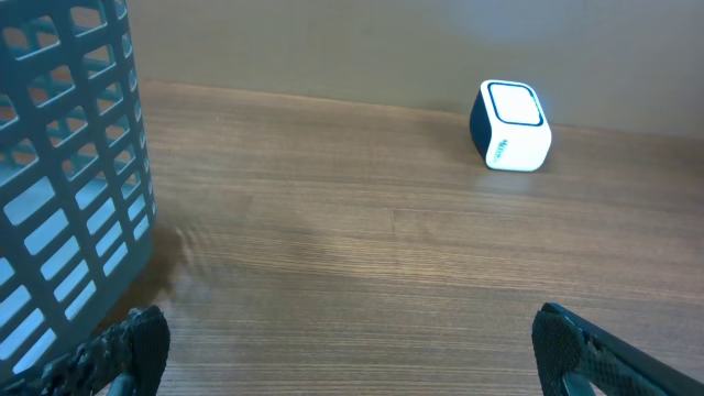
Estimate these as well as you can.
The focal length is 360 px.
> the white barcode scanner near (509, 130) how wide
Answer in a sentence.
The white barcode scanner near (509, 130) is roughly 107 mm across.
